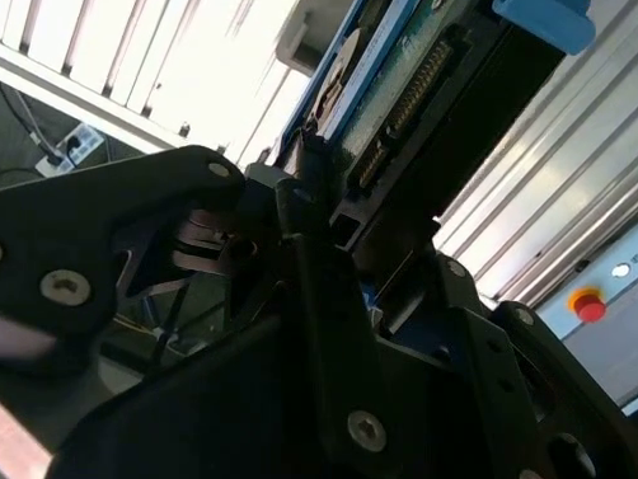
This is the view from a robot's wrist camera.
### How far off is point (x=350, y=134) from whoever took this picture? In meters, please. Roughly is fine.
~0.15 meters.

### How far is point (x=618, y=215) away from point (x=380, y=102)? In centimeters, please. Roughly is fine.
~50 centimeters.

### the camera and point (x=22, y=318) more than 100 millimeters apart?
No.

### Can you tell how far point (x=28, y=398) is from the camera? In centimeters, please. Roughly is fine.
~6 centimeters.

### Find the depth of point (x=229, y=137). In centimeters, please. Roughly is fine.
~50 centimeters.

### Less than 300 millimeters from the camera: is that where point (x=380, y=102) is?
Yes.

